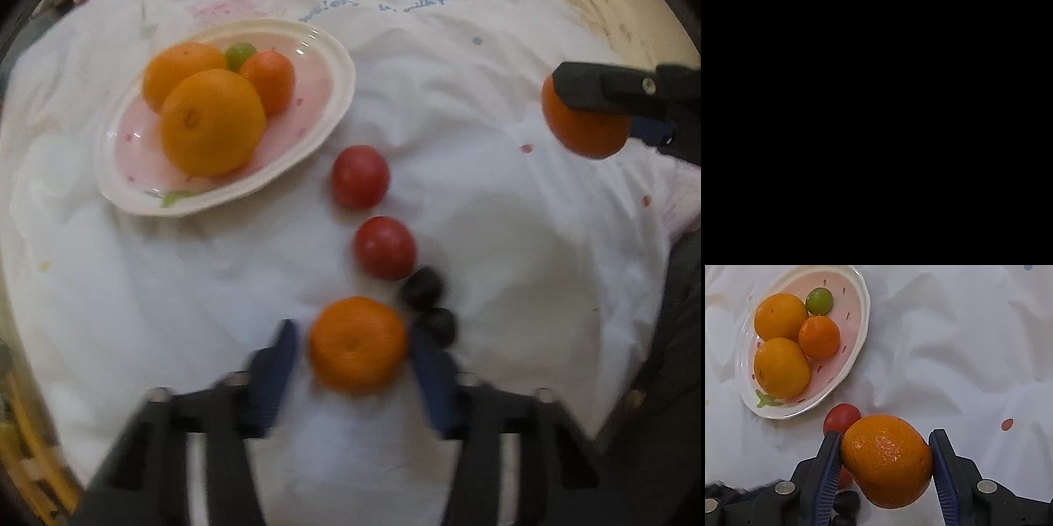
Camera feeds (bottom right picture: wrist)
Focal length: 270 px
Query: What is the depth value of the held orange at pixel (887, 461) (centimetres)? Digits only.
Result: 9.6
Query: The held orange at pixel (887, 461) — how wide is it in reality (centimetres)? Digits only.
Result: 3.3
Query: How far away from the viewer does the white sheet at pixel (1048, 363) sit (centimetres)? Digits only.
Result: 17.3
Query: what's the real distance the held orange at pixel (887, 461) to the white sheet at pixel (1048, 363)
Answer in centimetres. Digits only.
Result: 14.8
